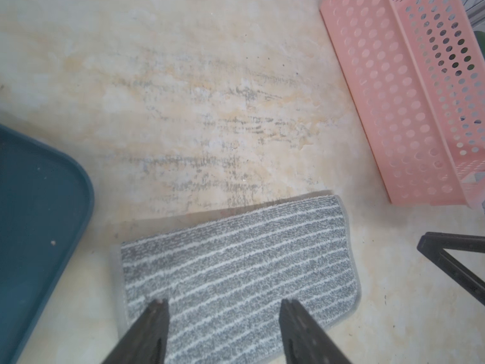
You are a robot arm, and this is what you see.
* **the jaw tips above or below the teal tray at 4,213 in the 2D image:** below
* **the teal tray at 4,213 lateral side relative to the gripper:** left
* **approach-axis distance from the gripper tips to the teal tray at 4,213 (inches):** 2.1
